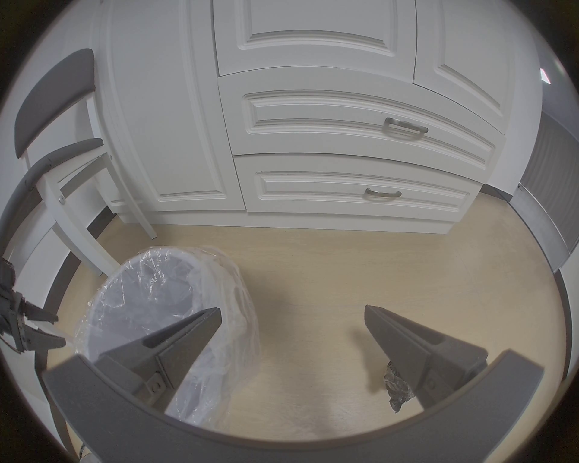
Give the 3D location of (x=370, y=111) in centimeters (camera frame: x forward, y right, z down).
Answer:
(24.5, 16.4, -24.5)

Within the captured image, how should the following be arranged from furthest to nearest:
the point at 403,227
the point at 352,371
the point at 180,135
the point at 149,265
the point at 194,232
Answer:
the point at 194,232
the point at 403,227
the point at 180,135
the point at 352,371
the point at 149,265

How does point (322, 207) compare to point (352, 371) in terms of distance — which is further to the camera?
point (322, 207)

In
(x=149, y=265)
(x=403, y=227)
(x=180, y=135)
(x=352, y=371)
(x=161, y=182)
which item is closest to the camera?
(x=149, y=265)

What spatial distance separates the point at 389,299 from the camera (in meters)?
0.348

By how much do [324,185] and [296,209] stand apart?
0.111 m

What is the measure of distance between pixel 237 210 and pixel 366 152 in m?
0.399

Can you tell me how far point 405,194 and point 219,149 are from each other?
517 mm

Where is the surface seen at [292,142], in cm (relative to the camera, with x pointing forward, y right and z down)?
(31.7, 0.7, -19.9)

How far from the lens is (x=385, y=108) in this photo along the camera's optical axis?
0.234 meters

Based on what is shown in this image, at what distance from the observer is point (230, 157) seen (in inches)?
13.98

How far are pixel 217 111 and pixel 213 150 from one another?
98mm

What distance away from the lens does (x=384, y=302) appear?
1.130 ft

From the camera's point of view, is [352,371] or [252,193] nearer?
[352,371]

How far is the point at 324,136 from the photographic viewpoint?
0.300 m

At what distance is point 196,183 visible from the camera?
41.7 cm

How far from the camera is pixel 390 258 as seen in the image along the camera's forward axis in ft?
1.423

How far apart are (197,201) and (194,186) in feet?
0.190

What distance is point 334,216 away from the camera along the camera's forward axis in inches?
18.82

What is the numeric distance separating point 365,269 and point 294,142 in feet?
1.258

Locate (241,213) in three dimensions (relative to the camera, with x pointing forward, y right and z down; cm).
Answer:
(50.1, -15.7, -6.2)

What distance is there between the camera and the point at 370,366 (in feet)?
0.803
